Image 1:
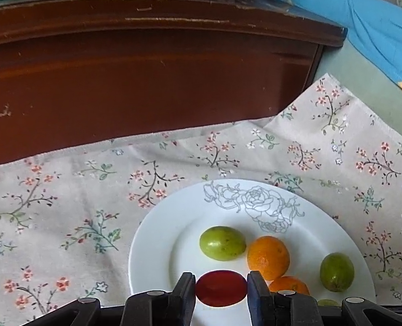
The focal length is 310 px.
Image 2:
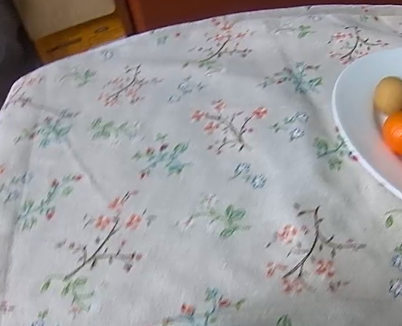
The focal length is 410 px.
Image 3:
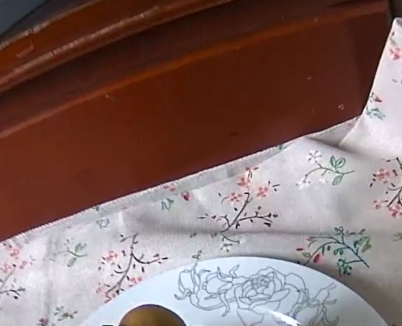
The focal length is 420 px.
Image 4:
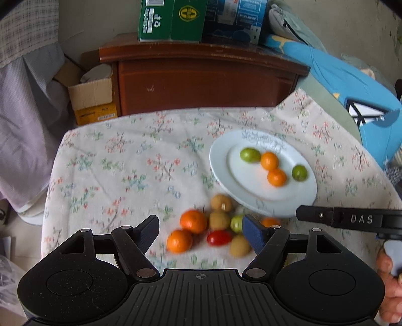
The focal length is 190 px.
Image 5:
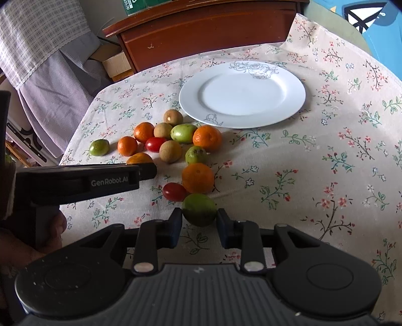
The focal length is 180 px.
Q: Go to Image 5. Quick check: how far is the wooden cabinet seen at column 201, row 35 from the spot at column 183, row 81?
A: approx. 0.134m
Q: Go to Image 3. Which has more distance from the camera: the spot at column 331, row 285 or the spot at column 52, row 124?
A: the spot at column 52, row 124
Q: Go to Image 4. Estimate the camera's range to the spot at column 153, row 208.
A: approx. 0.241m
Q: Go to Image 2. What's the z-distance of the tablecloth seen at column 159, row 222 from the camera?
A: approx. 0.234m
